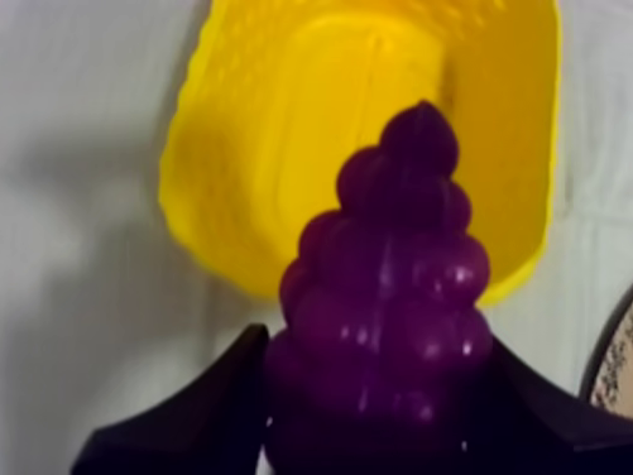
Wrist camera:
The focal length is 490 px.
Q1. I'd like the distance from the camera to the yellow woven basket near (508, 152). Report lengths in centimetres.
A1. 26.4 cm or so.

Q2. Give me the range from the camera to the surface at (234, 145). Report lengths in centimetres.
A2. About 31.1 cm from the camera.

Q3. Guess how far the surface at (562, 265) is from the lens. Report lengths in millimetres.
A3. It's about 333 mm away.

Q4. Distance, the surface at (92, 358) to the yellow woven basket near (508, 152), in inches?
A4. Best guess: 12.3 in.

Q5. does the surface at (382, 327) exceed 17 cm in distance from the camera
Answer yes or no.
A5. No

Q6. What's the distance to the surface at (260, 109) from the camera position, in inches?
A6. 13.0 in from the camera.

